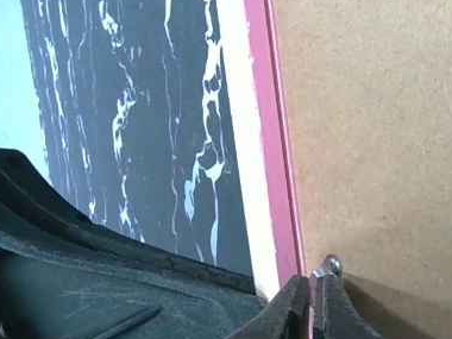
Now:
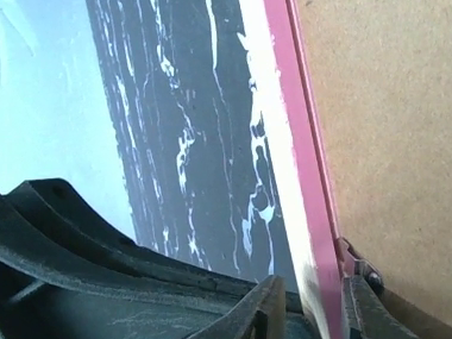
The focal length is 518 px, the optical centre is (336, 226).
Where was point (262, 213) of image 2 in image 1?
[209, 171]
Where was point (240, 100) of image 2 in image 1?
[194, 55]
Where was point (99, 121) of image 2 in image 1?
[20, 88]
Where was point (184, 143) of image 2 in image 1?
[124, 105]
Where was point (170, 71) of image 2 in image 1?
[113, 29]
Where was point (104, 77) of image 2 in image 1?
[29, 40]
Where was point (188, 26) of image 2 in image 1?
out of view
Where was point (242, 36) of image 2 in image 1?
out of view
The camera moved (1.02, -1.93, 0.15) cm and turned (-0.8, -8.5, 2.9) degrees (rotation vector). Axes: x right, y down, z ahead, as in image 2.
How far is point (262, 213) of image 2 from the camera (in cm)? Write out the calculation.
In image 1: (209, 171)
Lens distortion: small
Corrected for the turn = (209, 171) rotated by (0.8, 8.5, -2.9) degrees = (285, 170)
Disparity in y = 170 − 213 = -43 px
Pixels from centre = 170 − 226 = -56 px
Depth = (focal length × move down − pixels from centre × move ahead) / disparity = (518 × (-1.93) − (-56) × 0.15) / (-43) = (-999.74 − (-8.4)) / (-43) = -991.34 / (-43) = 23.1 cm
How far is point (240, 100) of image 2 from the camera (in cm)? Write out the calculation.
In image 1: (194, 55)
Lens distortion: small
Corrected for the turn = (194, 55) rotated by (0.8, 8.5, -2.9) degrees = (265, 58)
Disparity in y = 58 − 100 = -42 px
Pixels from centre = 58 − 226 = -168 px
Depth = (focal length × move down − pixels from centre × move ahead) / disparity = (518 × (-1.93) − (-168) × 0.15) / (-42) = (-999.74 − (-25.2)) / (-42) = -974.54 / (-42) = 23.2 cm
